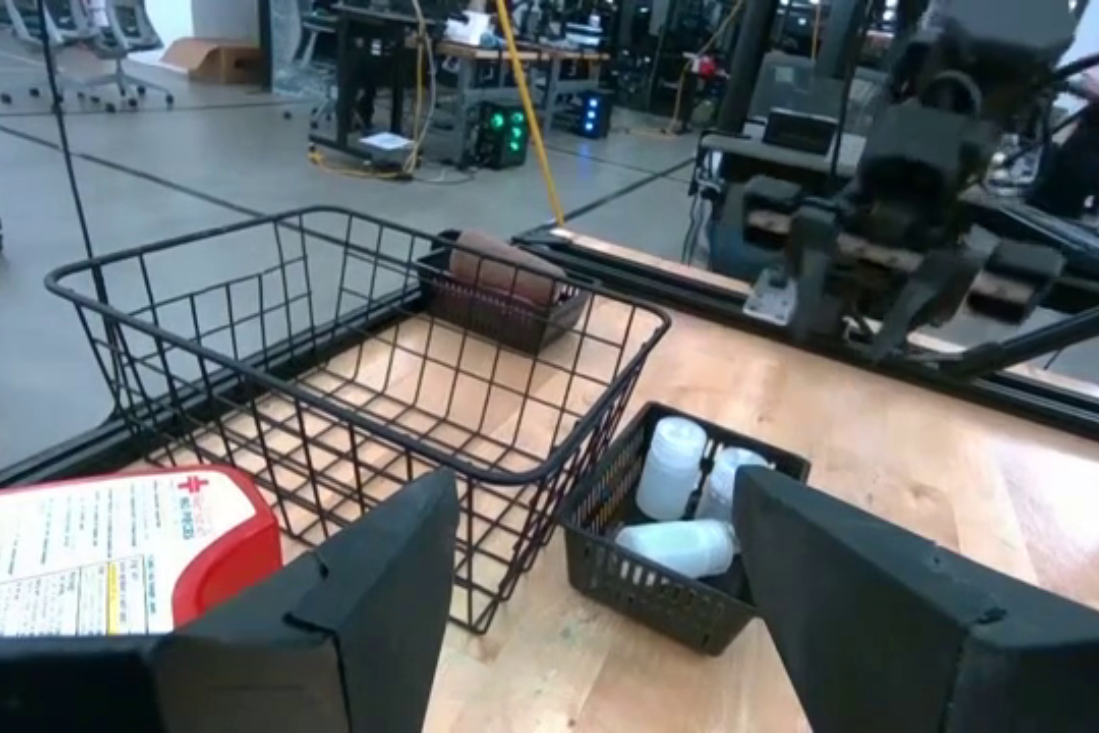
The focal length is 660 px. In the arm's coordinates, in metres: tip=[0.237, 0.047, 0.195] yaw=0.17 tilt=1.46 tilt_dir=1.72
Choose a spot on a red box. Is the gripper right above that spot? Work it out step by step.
Red box: pixel (64, 571)
Going straight down, the gripper lands: below the picture
Error right in the picture ≈ -0.153 m
Error up in the picture ≈ 0.079 m
Picture right, in the arm's axes = (cos(yaw), sin(yaw)) = (cos(0.17), sin(0.17)) = (0.986, 0.169)
Picture up, in the arm's axes = (-sin(yaw), cos(yaw)) = (-0.169, 0.986)
Move = error right × picture right + error up × picture up = -0.153 × (0.986, 0.169) + 0.079 × (-0.169, 0.986) = (-0.164, 0.052) m
Target = tip + move = (0.237, 0.047) + (-0.164, 0.052) = (0.073, 0.099) m
Distance to move = √((-0.164)² + 0.052²) = 0.172 m
Lined up (within 0.02 m)? 0.172 ≥ 0.02, so no
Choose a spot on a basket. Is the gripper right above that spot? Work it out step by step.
Basket: pixel (369, 387)
Going straight down, the gripper lands: below the picture
Error right in the picture ≈ -0.110 m
Error up in the picture ≈ 0.371 m
Picture right, in the arm's axes = (cos(yaw), sin(yaw)) = (cos(0.17), sin(0.17)) = (0.986, 0.169)
Picture up, in the arm's axes = (-sin(yaw), cos(yaw)) = (-0.169, 0.986)
Move = error right × picture right + error up × picture up = -0.110 × (0.986, 0.169) + 0.371 × (-0.169, 0.986) = (-0.171, 0.347) m
Target = tip + move = (0.237, 0.047) + (-0.171, 0.347) = (0.066, 0.394) m
Distance to move = √((-0.171)² + 0.347²) = 0.387 m
Lined up (within 0.02 m)? 0.387 ≥ 0.02, so no
